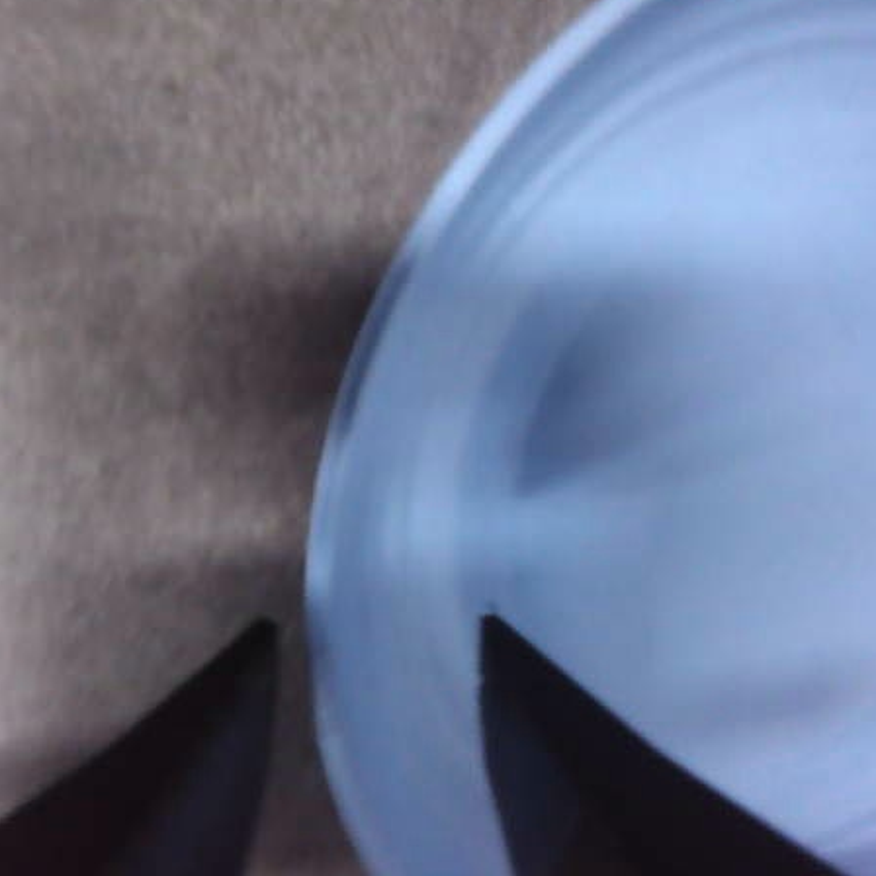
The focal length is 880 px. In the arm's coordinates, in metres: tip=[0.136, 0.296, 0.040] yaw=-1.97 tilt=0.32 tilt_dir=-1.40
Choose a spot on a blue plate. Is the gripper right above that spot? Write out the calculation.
Blue plate: pixel (661, 411)
Spot straight below the gripper: (347, 597)
Gap right in the picture: about 0.050 m
Gap up in the picture: about 0.030 m
Picture right, in the arm's axes = (cos(yaw), sin(yaw)) = (cos(-1.97), sin(-1.97)) = (-0.389, -0.921)
Picture up, in the arm's axes = (-sin(yaw), cos(yaw)) = (0.921, -0.389)
Move = gap right * picture right + gap up * picture up = 0.050 * (-0.389, -0.921) + 0.030 * (0.921, -0.389) = (0.008, -0.058) m
Target = tip + move = (0.136, 0.296) + (0.008, -0.058) = (0.144, 0.238) m
Distance to move = sqrt(0.008^2 + (-0.058)^2) = 0.059 m
Lined up (within 0.02 m)? 0.059 >= 0.02, so no
